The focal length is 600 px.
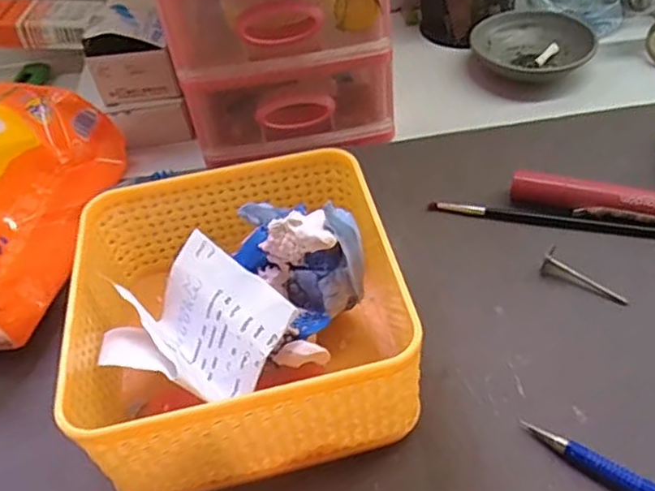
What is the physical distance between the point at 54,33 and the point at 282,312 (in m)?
0.351

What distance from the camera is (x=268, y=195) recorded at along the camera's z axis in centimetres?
30.6

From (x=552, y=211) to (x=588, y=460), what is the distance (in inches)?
5.84

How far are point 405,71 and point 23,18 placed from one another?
29.3cm

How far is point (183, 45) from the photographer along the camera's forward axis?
35.1cm

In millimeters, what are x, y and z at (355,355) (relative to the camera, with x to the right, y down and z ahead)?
(13, 51, 275)

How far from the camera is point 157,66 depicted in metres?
0.396

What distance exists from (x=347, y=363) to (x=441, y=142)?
19.4 cm

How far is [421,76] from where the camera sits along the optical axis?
0.466 meters

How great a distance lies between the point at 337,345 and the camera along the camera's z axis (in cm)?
28.0

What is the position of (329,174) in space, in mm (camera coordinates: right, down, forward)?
(1, -36, 304)

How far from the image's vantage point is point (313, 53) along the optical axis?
0.358m

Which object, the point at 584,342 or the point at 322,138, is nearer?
the point at 584,342

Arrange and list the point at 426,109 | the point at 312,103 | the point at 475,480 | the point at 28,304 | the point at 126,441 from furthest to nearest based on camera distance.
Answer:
the point at 426,109, the point at 312,103, the point at 28,304, the point at 475,480, the point at 126,441

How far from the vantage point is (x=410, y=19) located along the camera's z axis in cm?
51.7

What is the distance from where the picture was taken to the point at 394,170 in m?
0.379

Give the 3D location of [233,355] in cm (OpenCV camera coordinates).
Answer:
(-4.0, 4.7, 25.4)

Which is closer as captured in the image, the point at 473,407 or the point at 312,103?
the point at 473,407

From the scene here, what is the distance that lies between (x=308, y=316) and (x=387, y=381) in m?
0.061

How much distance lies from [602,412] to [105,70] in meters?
0.354

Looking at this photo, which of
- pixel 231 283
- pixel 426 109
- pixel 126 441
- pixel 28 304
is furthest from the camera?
pixel 426 109

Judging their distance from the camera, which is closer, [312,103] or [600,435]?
[600,435]

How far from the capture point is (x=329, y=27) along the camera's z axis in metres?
0.357
